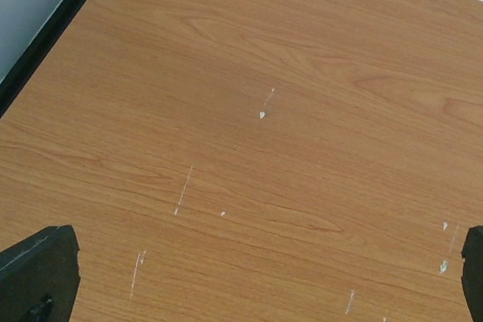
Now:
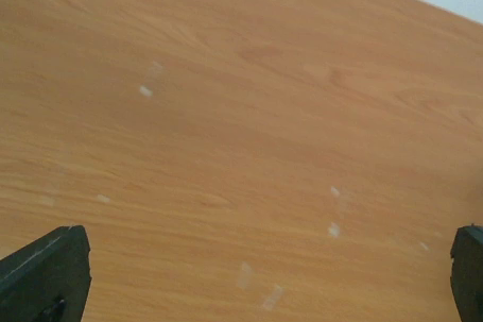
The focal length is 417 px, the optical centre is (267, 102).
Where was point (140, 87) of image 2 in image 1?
[257, 111]
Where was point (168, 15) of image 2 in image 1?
[283, 42]
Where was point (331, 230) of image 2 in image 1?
[441, 267]
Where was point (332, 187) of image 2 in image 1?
[444, 222]
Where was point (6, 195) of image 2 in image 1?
[143, 203]
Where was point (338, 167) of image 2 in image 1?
[450, 201]
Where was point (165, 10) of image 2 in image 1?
[281, 37]
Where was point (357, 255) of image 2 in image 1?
hidden
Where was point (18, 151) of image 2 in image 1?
[153, 164]
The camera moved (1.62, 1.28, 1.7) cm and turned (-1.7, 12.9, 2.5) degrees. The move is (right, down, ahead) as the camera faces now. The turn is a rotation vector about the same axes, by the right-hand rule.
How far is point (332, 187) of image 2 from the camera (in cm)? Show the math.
Match in image 1: (444, 222)
Lens distortion: small
Without the rotation = (444, 222) rotated by (1.7, -12.9, -2.5) degrees = (345, 196)
Parallax in x = 345 - 332 = 13 px
Pixels from centre = 345 - 267 = 78 px
Depth = (focal length · move right - pixels from centre · move ahead) / parallax = (417 · 1.62 - 78 · 1.7) / 13 = (675.54 - 132.6) / 13 = 542.94 / 13 = 41.8 cm
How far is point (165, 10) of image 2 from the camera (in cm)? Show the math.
Match in image 1: (281, 37)
Lens distortion: small
Without the rotation = (281, 37) rotated by (1.7, -12.9, -2.5) degrees = (183, 24)
Parallax in x = 183 - 165 = 18 px
Pixels from centre = 183 - 267 = -84 px
Depth = (focal length · move right - pixels from centre · move ahead) / parallax = (417 · 1.62 - (-84) · 1.7) / 18 = (675.54 - (-142.8)) / 18 = 818.34 / 18 = 45.5 cm
